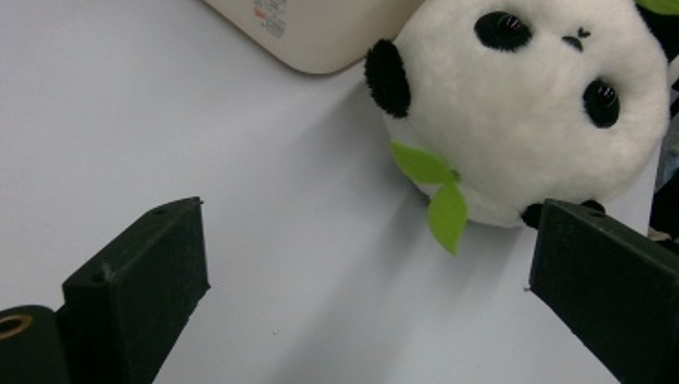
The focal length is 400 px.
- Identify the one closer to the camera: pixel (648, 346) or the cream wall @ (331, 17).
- pixel (648, 346)
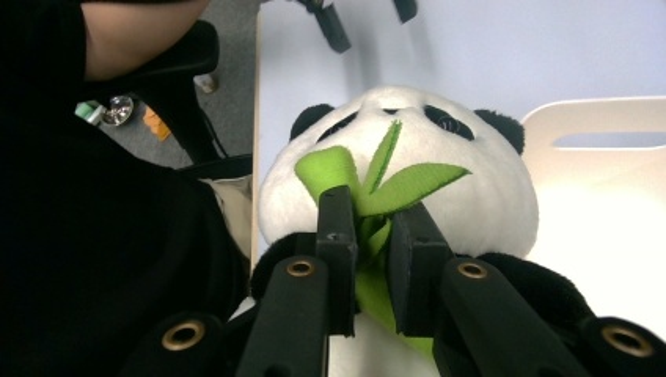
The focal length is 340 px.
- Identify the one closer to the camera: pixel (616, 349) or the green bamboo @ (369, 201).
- pixel (616, 349)
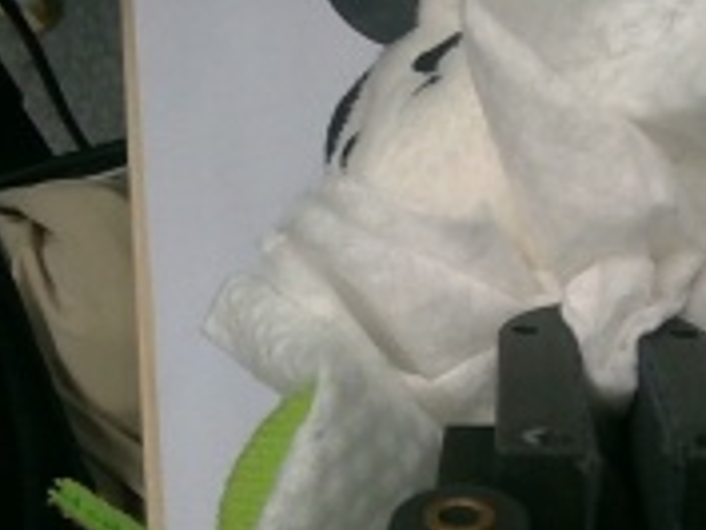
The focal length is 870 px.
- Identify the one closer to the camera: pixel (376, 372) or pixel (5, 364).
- pixel (376, 372)
